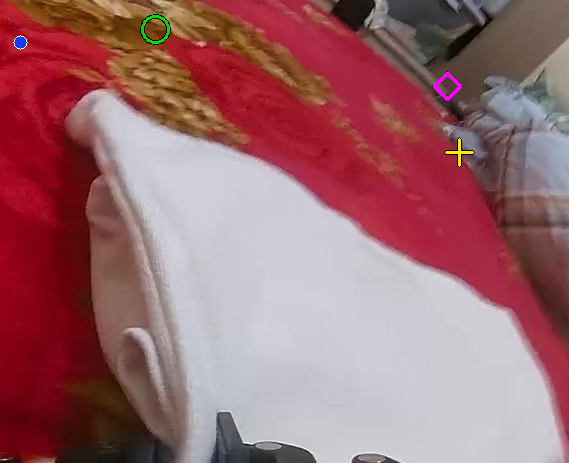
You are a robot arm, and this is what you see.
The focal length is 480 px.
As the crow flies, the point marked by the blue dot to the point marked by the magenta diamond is 2479 millimetres.
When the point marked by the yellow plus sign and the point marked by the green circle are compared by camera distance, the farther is the point marked by the yellow plus sign.
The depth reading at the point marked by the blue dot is 258 millimetres.
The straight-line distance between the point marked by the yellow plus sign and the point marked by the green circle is 1275 millimetres.
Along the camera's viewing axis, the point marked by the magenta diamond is 2399 millimetres out.
